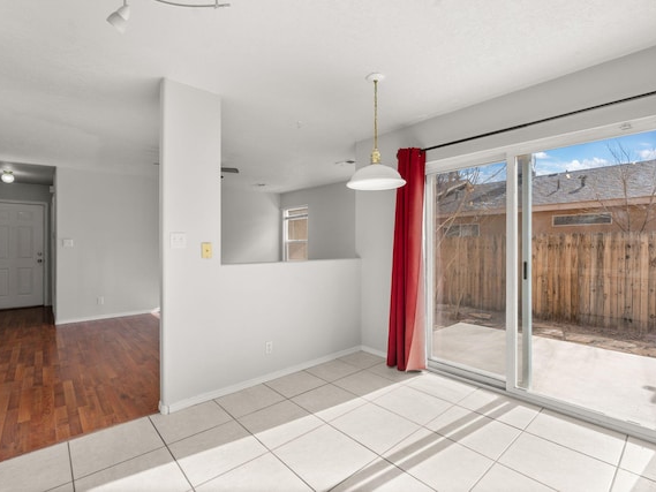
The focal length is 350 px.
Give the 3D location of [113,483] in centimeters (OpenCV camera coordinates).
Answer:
(-120, 132, 191)

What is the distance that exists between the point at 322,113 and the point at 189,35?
155 cm

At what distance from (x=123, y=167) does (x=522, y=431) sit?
625cm

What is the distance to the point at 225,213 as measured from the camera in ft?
26.5

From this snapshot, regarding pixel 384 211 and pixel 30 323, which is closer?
pixel 384 211

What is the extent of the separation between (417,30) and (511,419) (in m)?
2.80

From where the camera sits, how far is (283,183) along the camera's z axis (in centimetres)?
757

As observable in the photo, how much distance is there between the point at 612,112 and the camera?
8.22 feet

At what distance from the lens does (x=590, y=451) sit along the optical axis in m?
2.30

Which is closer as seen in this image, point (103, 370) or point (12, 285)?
point (103, 370)

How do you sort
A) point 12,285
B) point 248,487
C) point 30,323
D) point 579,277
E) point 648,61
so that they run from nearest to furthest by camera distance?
point 248,487, point 648,61, point 579,277, point 30,323, point 12,285

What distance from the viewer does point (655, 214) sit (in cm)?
245

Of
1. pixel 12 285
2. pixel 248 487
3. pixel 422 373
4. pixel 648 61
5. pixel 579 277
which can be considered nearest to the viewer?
pixel 248 487

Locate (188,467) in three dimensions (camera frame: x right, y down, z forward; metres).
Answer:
(-0.83, 1.32, 2.06)

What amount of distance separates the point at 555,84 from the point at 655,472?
2659 mm

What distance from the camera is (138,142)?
431 centimetres

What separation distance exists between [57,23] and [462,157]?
323 cm

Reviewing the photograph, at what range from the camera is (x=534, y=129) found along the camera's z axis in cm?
288

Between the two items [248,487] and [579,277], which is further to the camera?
[579,277]

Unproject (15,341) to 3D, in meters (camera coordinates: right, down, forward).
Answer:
(-4.17, 1.28, 4.53)

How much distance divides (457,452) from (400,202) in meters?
2.23

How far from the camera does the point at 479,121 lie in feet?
10.6

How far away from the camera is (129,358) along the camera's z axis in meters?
3.96
